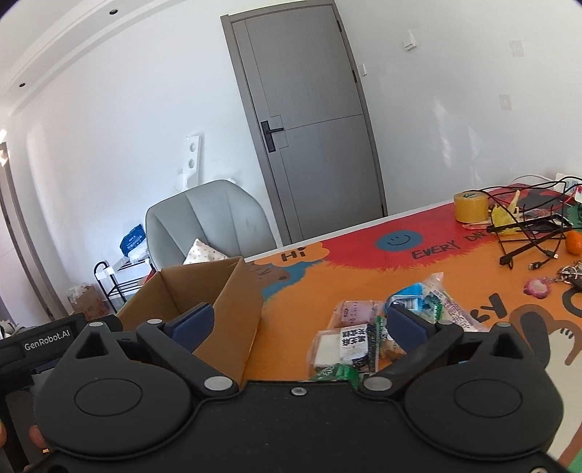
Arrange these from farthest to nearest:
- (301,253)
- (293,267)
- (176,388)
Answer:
1. (301,253)
2. (293,267)
3. (176,388)

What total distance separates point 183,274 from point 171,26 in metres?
2.104

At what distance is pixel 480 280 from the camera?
1.052 ft

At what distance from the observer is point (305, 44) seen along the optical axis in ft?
5.223

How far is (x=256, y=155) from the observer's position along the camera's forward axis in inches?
72.29

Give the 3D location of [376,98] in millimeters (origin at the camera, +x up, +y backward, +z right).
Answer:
(936, -1575, 505)

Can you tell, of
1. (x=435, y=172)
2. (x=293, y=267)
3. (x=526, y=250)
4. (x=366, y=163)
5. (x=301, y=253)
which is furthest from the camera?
(x=366, y=163)

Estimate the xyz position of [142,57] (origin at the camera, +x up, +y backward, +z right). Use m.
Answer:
(1.383, -1.454, -1.191)

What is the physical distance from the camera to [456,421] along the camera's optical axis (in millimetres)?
39

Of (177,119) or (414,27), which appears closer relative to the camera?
(414,27)

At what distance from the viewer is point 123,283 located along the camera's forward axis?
2021 mm

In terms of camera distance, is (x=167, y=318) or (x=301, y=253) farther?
(x=301, y=253)

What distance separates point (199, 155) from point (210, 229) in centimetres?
101.7

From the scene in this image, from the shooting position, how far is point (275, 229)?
2.044m

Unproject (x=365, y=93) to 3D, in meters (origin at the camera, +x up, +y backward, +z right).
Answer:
(1.052, -1.715, 0.474)

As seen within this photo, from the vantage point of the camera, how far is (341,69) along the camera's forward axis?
66.23 inches

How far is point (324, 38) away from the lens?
158.5cm

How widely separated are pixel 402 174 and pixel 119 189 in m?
2.081

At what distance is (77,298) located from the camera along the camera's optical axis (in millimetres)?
1782

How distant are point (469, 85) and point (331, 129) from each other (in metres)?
1.197

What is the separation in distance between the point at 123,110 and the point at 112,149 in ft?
1.044

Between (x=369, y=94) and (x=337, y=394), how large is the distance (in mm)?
1971

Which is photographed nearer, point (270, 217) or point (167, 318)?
point (167, 318)
